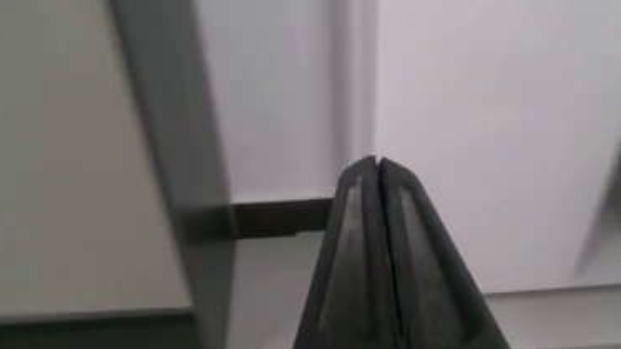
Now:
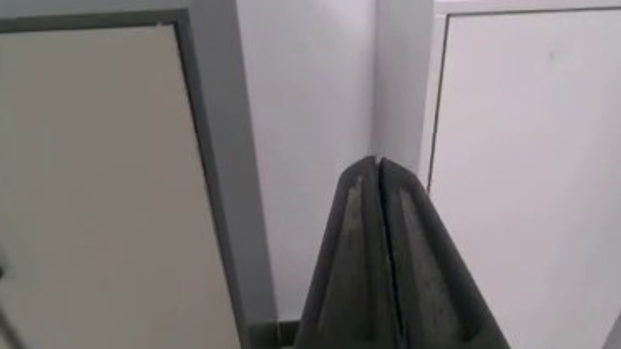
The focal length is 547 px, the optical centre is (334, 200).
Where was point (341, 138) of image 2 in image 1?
out of view
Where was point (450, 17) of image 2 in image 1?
out of view
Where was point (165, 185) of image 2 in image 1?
out of view
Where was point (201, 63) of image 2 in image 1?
out of view
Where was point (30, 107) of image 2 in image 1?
out of view
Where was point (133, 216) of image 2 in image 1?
out of view
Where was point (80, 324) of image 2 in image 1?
out of view
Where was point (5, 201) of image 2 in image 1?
out of view
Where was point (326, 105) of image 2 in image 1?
out of view
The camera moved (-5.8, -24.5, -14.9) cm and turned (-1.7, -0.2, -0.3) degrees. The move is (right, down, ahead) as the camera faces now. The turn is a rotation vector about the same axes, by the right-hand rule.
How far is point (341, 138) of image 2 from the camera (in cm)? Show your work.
Same point in image 1: out of view, so can't triangulate
Depth ~ 77.5 cm
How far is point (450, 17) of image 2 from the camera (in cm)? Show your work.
Same point in image 1: out of view, so can't triangulate
Depth ~ 39.5 cm
